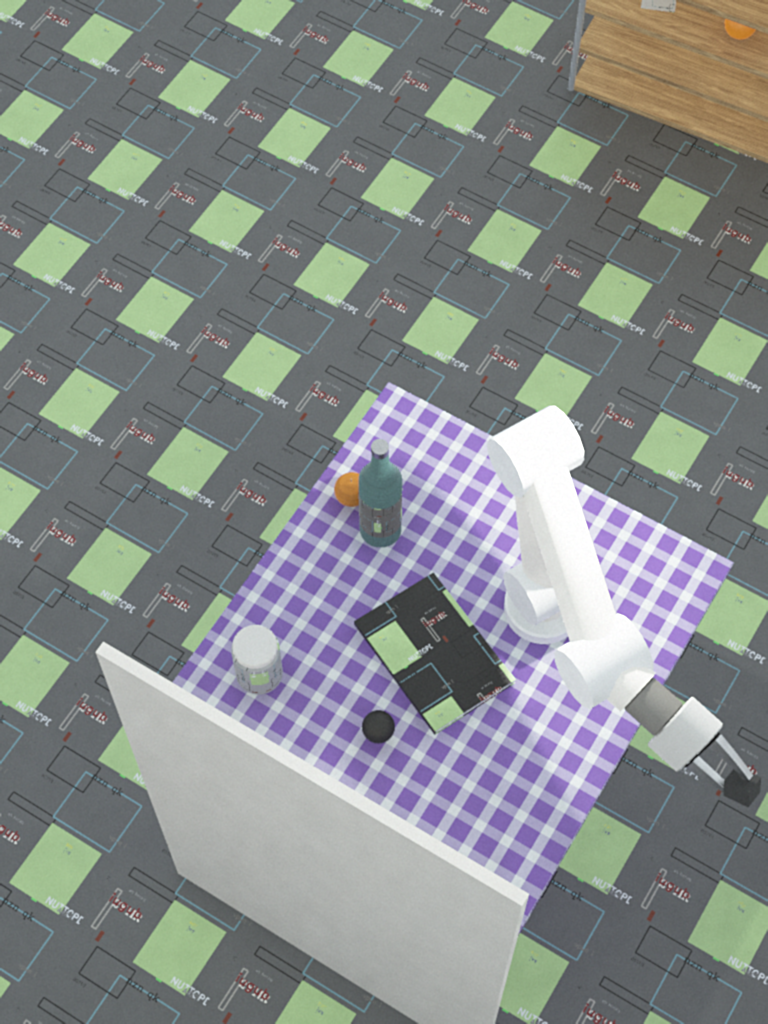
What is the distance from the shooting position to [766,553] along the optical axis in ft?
13.459

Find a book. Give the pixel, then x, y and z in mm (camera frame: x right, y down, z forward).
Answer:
[434, 653], at (88, 246, 3063)

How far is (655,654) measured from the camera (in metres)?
3.079

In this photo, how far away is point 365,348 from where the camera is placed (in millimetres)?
4366

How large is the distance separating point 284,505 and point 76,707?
26.76 inches

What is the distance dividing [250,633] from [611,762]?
0.649 metres

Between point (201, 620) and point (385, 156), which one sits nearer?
point (201, 620)

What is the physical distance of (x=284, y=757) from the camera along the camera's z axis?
8.565 feet

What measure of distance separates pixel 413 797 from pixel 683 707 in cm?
54.6

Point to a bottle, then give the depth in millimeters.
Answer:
[380, 498], 3011 millimeters

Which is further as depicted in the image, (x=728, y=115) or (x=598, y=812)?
(x=728, y=115)

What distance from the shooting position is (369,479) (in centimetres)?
299.4

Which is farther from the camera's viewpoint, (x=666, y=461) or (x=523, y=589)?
(x=666, y=461)

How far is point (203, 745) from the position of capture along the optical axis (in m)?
2.778

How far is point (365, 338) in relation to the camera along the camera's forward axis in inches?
172.43

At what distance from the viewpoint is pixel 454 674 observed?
3.045 metres

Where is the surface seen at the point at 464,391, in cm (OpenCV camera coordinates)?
(19.7, -29.5, 430.8)

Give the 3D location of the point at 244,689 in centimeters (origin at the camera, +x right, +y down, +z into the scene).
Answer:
(-24.1, 30.6, 304.0)

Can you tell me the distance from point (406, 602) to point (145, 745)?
0.517 m
